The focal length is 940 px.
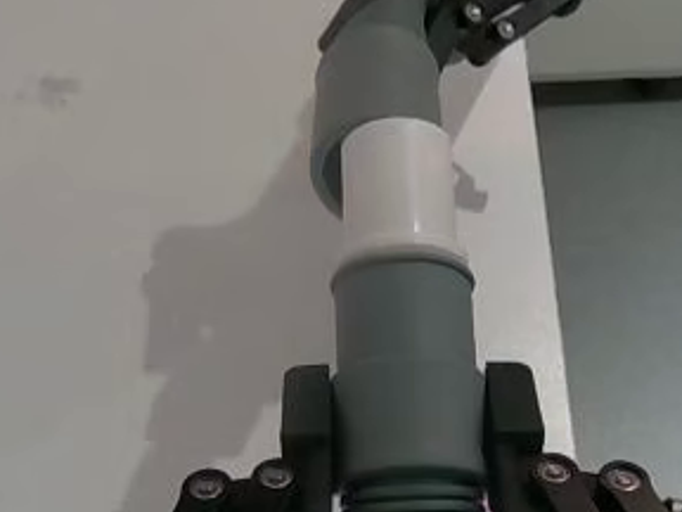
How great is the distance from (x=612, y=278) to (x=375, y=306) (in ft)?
3.814

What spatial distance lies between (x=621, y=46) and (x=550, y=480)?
4.264 ft

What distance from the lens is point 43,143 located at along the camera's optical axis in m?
0.383

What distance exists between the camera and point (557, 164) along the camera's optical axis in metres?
1.397

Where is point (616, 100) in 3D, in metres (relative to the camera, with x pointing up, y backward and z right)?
(0.252, -1.514, 0.451)

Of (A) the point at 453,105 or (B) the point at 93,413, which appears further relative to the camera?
(A) the point at 453,105

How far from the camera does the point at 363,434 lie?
0.522 ft

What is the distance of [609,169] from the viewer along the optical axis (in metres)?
1.406

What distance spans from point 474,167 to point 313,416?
25.7 cm

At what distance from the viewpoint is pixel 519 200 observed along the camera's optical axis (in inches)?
15.55

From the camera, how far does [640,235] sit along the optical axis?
133.0 centimetres

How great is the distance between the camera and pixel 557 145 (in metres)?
1.424

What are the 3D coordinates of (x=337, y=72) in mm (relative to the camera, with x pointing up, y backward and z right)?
(42, -219, -1)

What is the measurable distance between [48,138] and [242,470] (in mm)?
166

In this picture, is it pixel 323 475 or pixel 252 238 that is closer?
pixel 323 475

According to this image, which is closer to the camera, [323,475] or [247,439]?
[323,475]

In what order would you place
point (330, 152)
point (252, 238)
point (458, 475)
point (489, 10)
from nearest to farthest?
point (458, 475) → point (330, 152) → point (489, 10) → point (252, 238)

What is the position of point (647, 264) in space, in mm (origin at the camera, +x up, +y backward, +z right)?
(-12, -1298, 432)

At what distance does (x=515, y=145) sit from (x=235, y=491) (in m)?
0.293

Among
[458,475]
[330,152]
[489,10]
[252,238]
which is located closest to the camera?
[458,475]

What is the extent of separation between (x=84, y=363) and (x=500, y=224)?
17.4 centimetres

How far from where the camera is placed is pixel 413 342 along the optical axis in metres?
0.165

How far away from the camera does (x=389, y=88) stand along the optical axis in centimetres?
20.7
